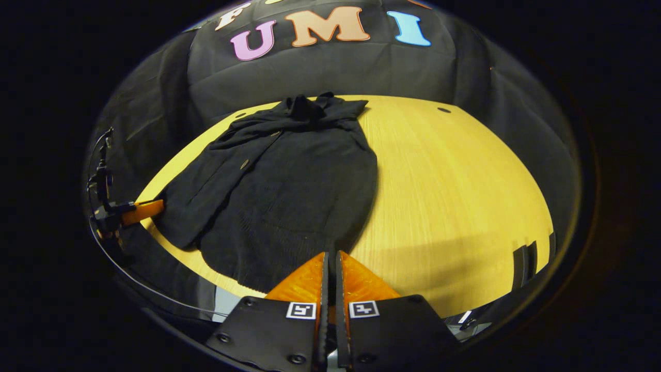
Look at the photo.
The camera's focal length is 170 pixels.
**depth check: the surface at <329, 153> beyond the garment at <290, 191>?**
yep

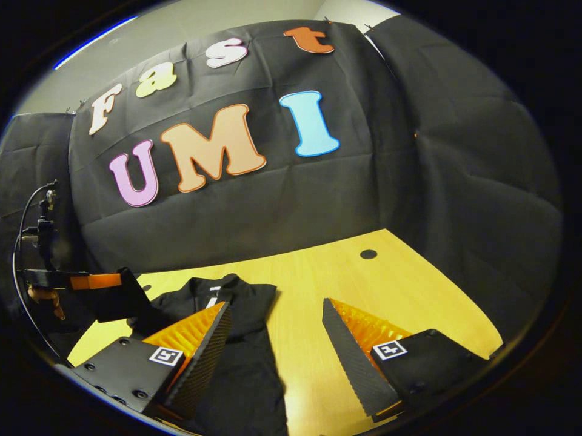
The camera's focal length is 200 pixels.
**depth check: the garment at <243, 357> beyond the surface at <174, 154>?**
nope

